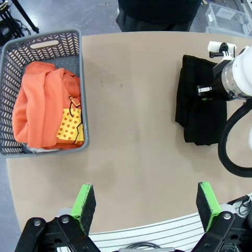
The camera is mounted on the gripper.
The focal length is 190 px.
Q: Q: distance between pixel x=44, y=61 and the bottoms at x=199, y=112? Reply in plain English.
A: Close to 490 millimeters.
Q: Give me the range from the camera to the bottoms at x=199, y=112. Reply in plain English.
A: The bottoms at x=199, y=112 sits about 497 millimeters away.
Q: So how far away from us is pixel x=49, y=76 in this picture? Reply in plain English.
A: It's about 396 millimeters away.
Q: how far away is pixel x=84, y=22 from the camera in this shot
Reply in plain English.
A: I'd estimate 1548 millimeters.
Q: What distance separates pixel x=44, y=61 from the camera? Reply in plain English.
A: Its depth is about 533 millimeters.
